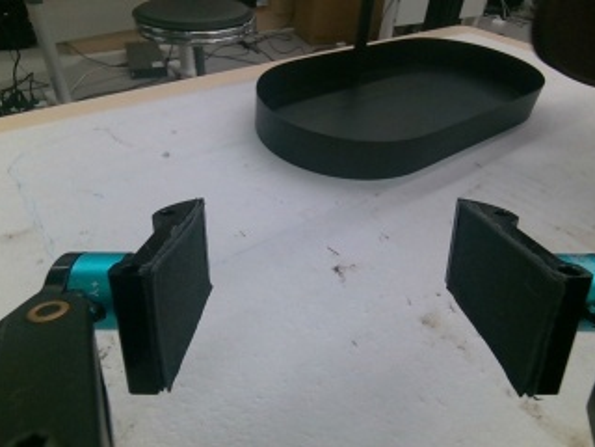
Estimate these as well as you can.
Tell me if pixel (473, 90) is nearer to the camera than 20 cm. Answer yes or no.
no
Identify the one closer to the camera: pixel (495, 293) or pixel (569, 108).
pixel (495, 293)
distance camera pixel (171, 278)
8.2 cm
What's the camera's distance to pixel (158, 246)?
8.2 cm
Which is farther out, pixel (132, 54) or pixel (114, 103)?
pixel (132, 54)
